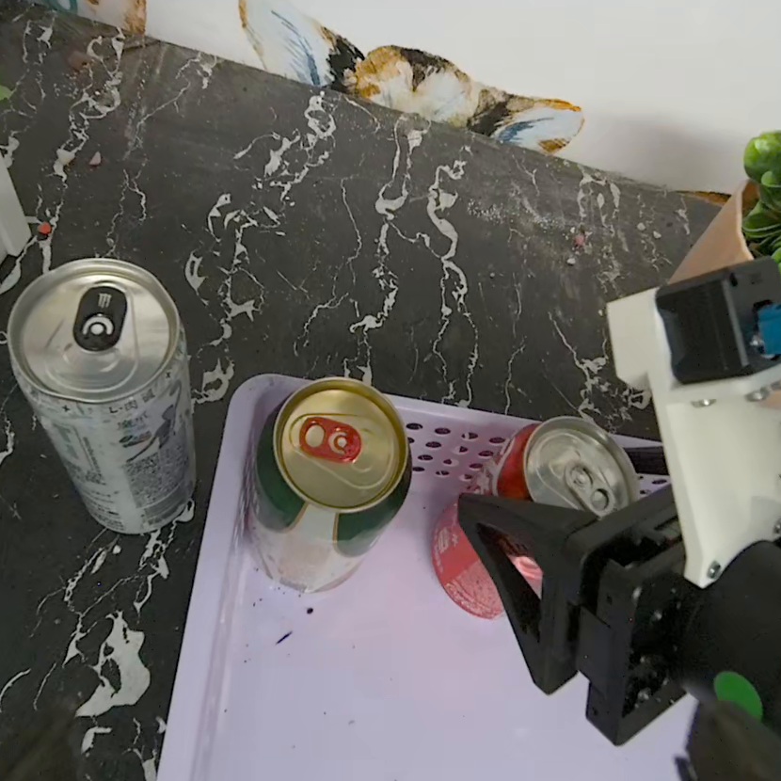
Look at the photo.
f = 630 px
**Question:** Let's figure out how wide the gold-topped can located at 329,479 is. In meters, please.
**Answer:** 0.061m.

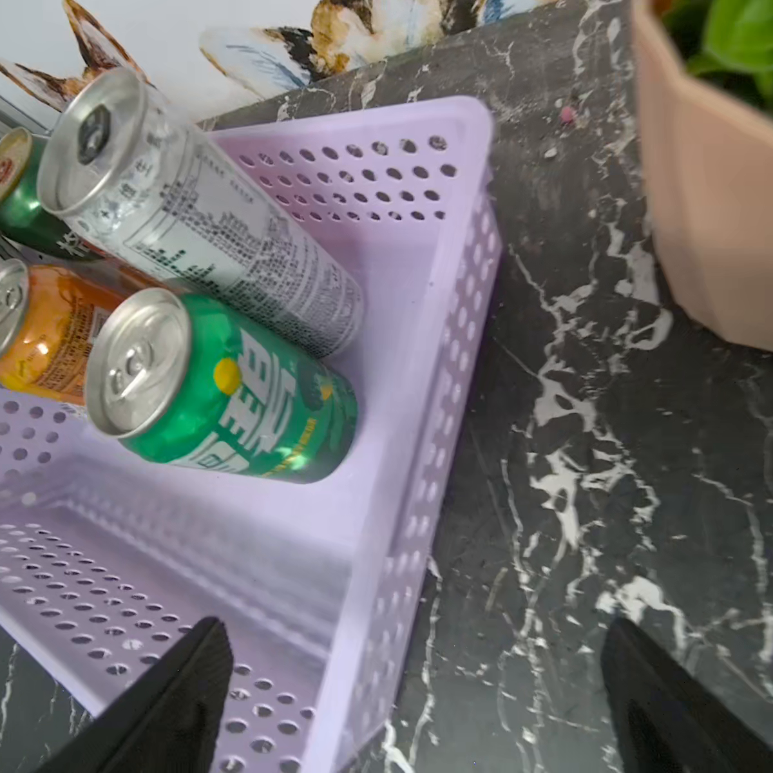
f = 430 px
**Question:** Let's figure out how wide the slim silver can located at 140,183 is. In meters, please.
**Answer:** 0.054m.

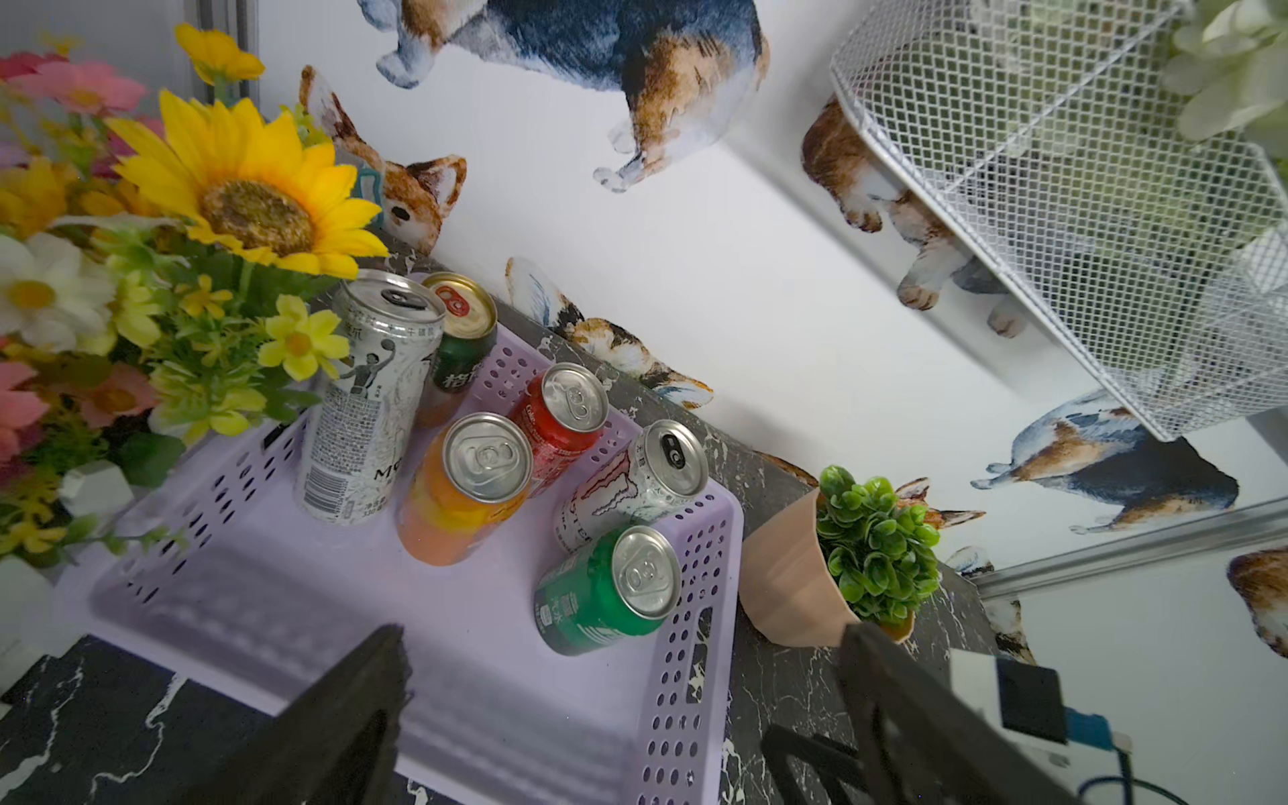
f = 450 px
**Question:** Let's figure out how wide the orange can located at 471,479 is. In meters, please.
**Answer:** 0.058m.

